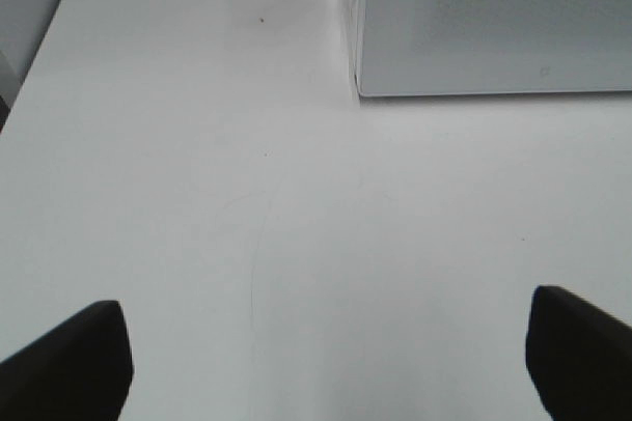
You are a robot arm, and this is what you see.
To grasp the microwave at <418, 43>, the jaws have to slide right.
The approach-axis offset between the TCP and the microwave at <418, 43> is 0.378 m.
